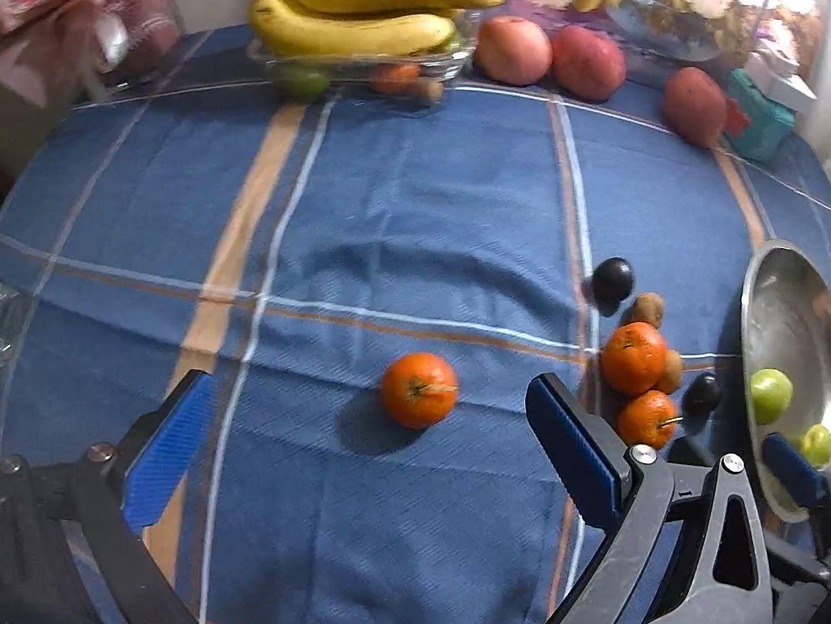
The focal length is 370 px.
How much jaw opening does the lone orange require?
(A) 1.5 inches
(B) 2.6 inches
(A)
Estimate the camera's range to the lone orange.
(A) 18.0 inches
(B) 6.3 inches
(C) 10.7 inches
(B)
